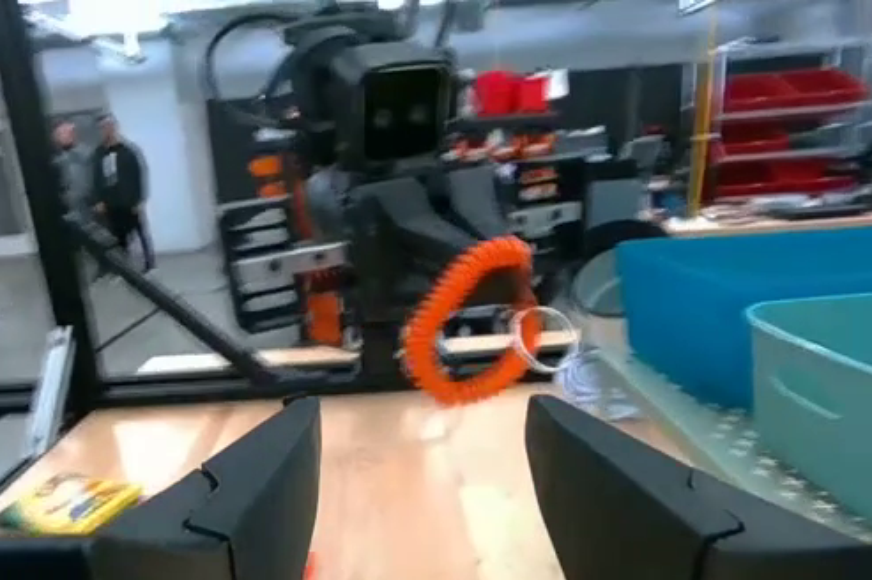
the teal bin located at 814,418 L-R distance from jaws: 15.2 centimetres to the right
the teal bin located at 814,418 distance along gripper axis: 8.4 centimetres
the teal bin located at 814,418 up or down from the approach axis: down
